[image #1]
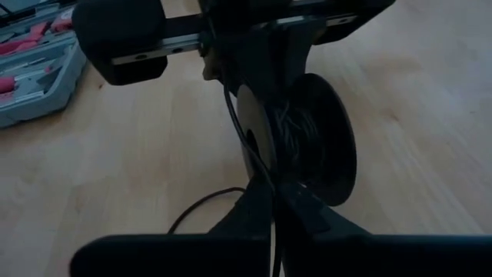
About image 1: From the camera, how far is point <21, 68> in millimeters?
Approximately 318mm

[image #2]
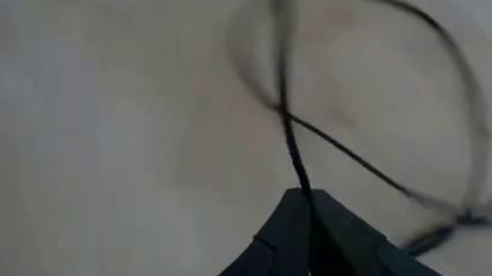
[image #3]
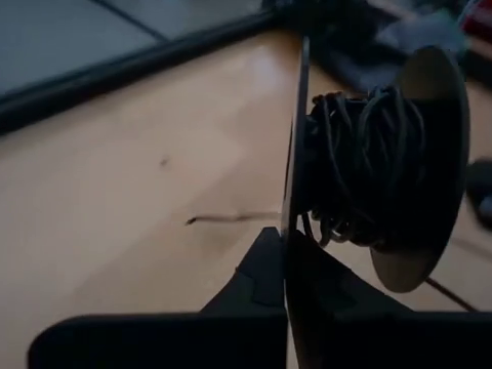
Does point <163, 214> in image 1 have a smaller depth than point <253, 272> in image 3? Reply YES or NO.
NO

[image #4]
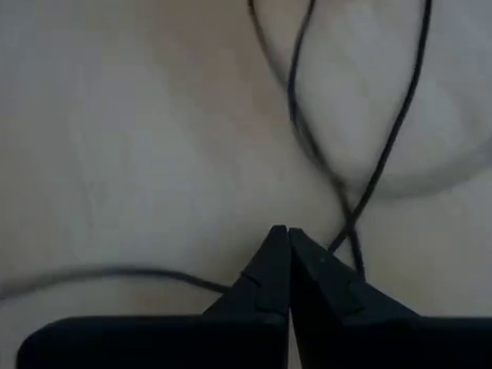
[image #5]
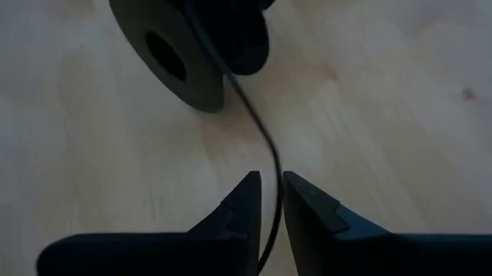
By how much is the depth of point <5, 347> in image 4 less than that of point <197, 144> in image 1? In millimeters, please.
105mm

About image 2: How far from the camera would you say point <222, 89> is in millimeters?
Approximately 197mm

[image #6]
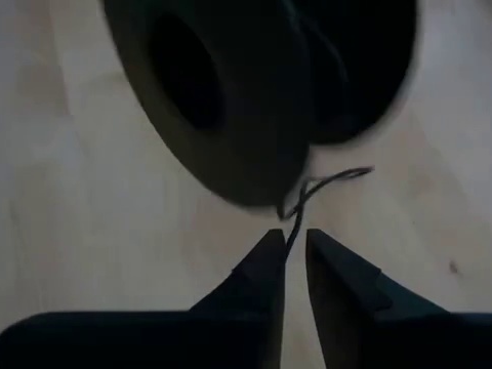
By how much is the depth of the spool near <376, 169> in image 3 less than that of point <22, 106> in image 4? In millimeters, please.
30mm

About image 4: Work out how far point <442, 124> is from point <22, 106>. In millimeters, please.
Approximately 138mm

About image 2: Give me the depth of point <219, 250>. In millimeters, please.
Approximately 169mm

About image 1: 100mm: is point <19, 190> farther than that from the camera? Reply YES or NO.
YES

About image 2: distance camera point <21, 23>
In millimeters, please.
Approximately 228mm

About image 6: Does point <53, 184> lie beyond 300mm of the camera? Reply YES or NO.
NO

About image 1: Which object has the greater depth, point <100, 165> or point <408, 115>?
Point <100, 165>

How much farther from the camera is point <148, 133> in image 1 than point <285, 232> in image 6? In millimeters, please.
35mm

